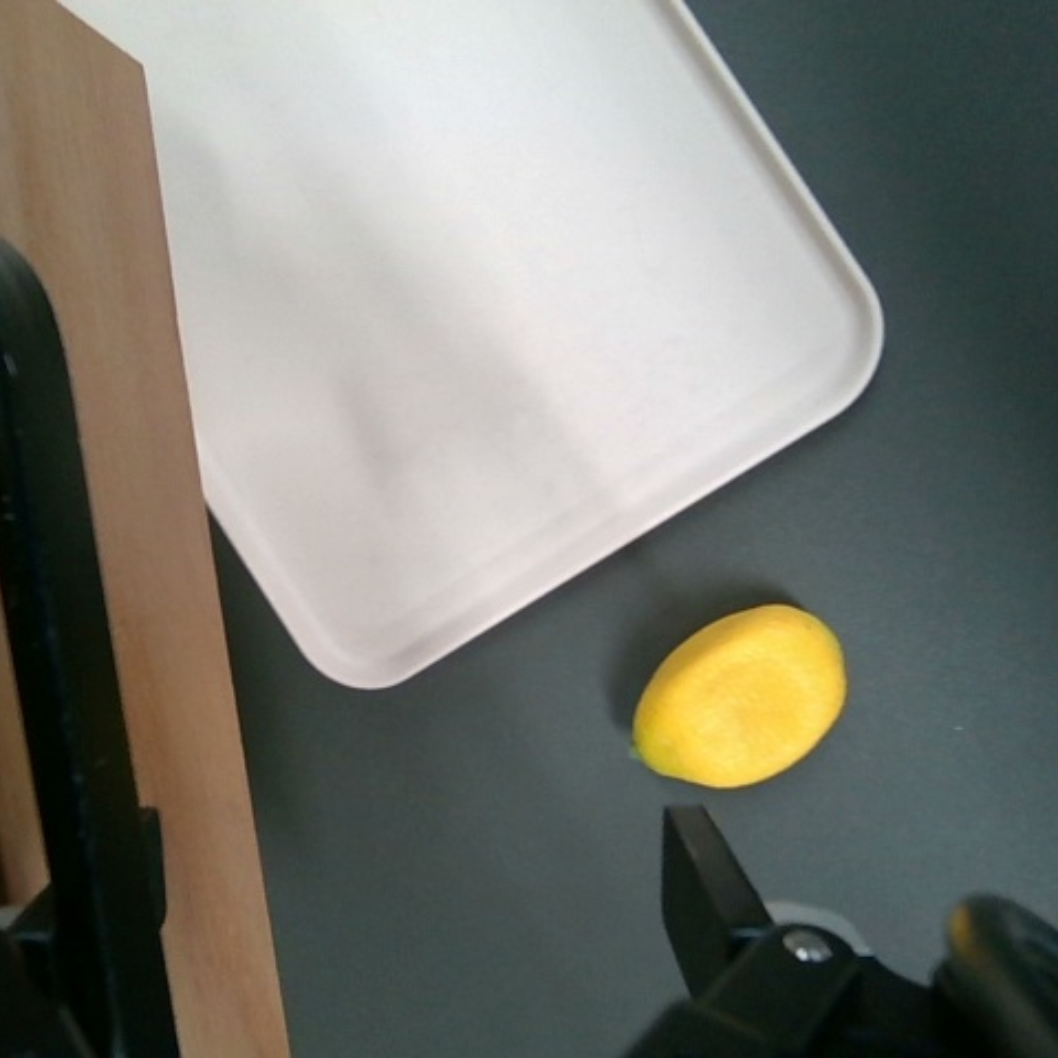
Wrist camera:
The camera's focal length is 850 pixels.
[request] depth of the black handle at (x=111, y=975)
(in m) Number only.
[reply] 0.107
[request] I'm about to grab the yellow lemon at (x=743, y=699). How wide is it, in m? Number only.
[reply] 0.080
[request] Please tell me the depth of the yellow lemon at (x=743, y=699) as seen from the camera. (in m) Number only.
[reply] 0.309
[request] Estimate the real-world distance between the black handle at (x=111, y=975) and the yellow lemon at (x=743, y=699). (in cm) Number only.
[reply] 25.1
